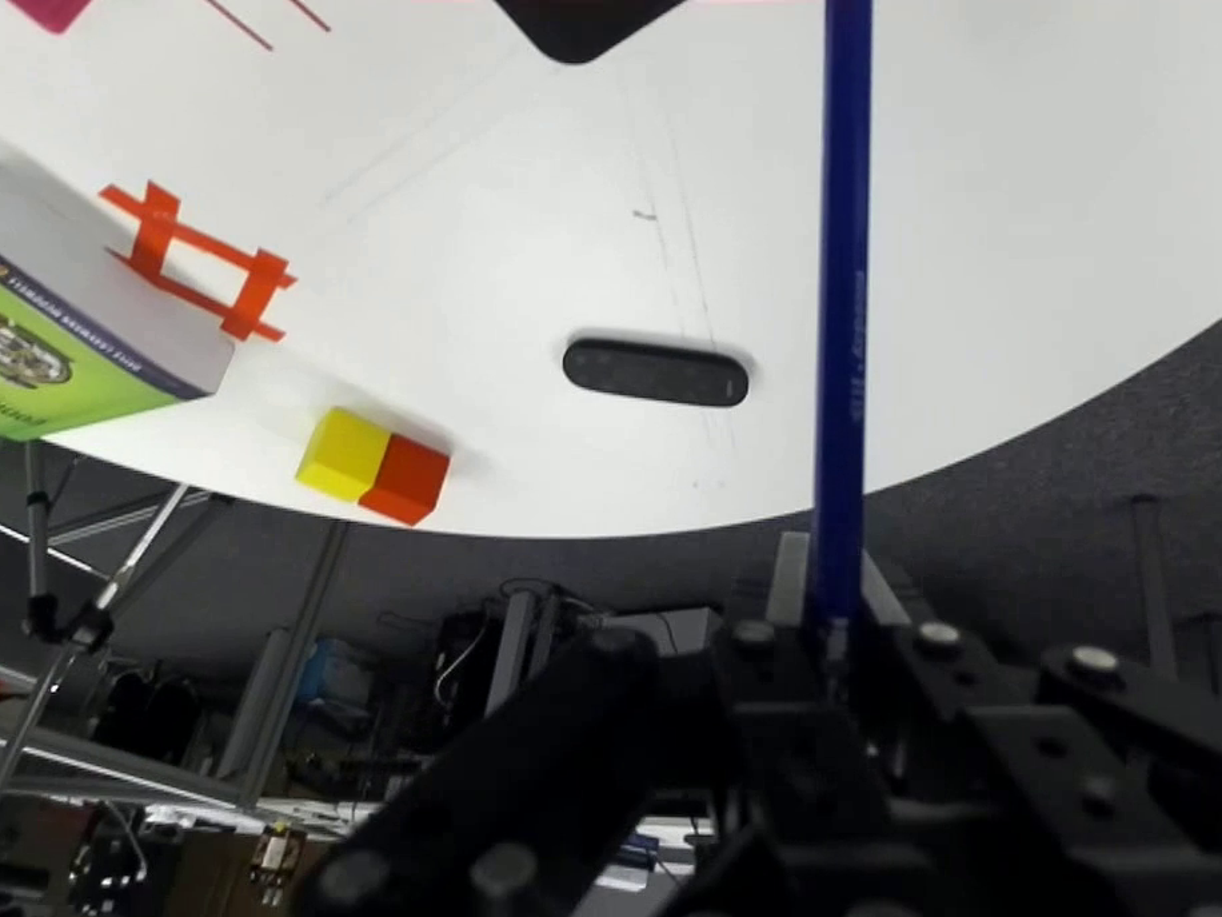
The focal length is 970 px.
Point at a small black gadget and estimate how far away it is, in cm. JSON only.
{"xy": [658, 374], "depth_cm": 59.8}
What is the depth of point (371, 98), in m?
0.463
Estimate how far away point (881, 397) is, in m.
0.597
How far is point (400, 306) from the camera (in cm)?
60.6
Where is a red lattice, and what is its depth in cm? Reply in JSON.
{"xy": [215, 247], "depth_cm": 58.6}
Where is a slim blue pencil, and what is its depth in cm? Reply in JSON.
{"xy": [842, 309], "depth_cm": 14.6}
